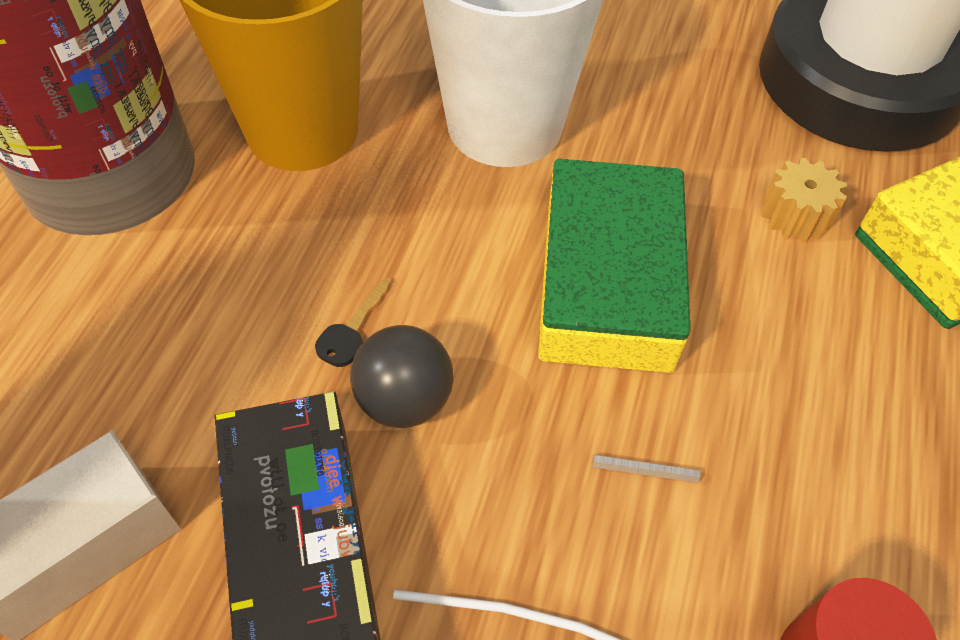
(1) Which is the more faraway one, the key at [348, 333] or the ball at [401, 376]?
Solution: The key
(2) Which is the more faraway one, the sponge at [615, 267] or the spot at pixel [918, 115]?
Solution: The spot at pixel [918, 115]
(3) Which is the more faraway one, the gear at [803, 199] or the spot at pixel [83, 79]?
Solution: The gear at [803, 199]
(4) Which is the more faraway one, the spot at pixel [734, 56] or the spot at pixel [209, 258]?
Solution: The spot at pixel [734, 56]
